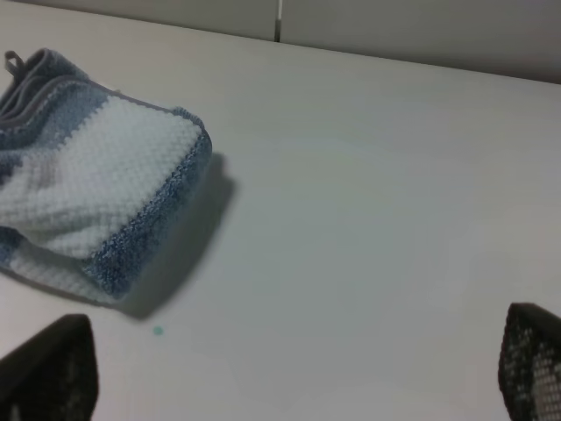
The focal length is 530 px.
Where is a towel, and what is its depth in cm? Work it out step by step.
Position in the image: (102, 166)
Edge pixels: (30, 280), (114, 92)
Size in pixels = √((114 − 30)² + (280 − 92)²) = 206 px
Actual size ≈ 17.5 cm
Depth = focal length × actual size / size in pixels = 530 × 17.5 / 206 = 45.0 cm
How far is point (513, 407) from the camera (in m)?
0.11
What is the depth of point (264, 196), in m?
0.50
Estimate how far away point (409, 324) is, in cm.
42.0
